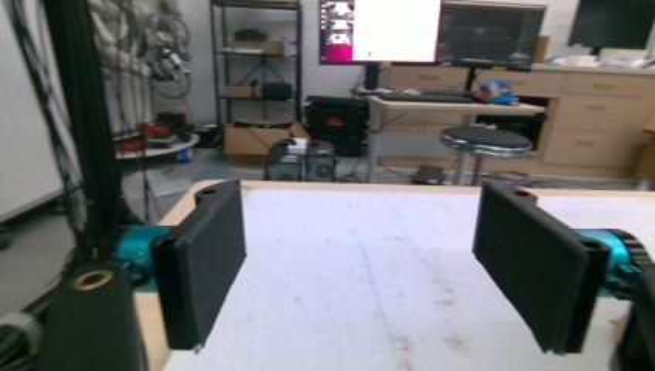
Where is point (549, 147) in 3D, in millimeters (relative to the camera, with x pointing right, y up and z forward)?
(1835, 313, 2760)

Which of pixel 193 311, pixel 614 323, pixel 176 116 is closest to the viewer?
pixel 193 311

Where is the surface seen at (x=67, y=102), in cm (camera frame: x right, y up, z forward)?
(-77.3, 24.5, 98.6)

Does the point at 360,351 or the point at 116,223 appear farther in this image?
the point at 116,223

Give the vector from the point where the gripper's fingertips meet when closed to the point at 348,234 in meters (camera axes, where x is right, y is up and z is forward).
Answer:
(0.012, -0.043, 0.236)

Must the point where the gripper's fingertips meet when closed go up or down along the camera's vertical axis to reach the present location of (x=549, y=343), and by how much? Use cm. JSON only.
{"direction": "down", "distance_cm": 2.8}

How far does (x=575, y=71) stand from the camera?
100.20 inches

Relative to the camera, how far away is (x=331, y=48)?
5.535 feet

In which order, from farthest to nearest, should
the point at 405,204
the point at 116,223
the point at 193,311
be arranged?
the point at 116,223 → the point at 405,204 → the point at 193,311

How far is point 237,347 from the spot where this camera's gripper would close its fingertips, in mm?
149

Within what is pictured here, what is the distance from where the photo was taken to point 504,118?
2.773m

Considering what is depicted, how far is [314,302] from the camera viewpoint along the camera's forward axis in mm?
250

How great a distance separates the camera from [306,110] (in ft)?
9.640

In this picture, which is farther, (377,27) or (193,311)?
(377,27)

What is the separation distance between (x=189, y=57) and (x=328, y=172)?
6.568 ft

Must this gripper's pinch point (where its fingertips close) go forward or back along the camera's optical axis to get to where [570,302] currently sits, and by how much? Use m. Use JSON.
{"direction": "back", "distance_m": 0.045}

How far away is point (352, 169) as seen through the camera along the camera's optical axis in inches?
106.88

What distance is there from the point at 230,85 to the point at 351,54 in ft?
5.380

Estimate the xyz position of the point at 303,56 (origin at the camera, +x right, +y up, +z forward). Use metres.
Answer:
(-0.227, 1.206, 3.132)

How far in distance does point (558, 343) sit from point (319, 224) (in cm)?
30.2

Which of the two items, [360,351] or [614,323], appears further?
[614,323]

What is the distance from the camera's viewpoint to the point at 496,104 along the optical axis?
5.399 ft

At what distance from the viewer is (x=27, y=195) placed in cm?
166.2

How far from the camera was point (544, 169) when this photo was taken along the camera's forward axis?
9.285ft

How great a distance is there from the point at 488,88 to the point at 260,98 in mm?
1961

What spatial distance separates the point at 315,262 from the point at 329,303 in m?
0.055

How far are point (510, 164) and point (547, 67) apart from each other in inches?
31.33
